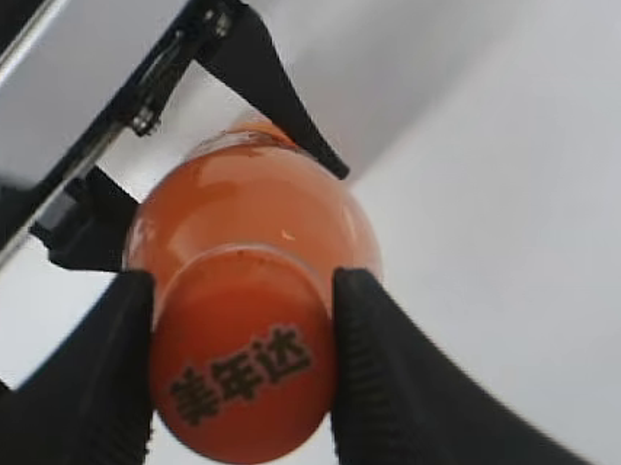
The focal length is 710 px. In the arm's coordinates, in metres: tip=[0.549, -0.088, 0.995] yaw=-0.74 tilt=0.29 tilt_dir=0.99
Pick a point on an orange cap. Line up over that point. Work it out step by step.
Orange cap: at (242, 356)
Going straight down, the gripper lands at: (244, 326)
Gap right in the picture ~ 0.000 m
Gap up in the picture ~ 0.000 m
Picture right, in the arm's axes = (cos(yaw), sin(yaw)) = (cos(-0.74), sin(-0.74)) = (0.738, -0.674)
Picture up, in the arm's axes = (-sin(yaw), cos(yaw)) = (0.674, 0.738)
Move = gap right * picture right + gap up * picture up = 0.000 * (0.738, -0.674) + 0.000 * (0.674, 0.738) = (0.000, 0.000) m
Goal = tip + move = (0.549, -0.088) + (0.000, 0.000) = (0.549, -0.088) m
Length of the move = sqrt(0.000**2 + 0.000**2) = 0.000 m
Lined up before moving (within 0.02 m)? 0.000 < 0.02, so yes
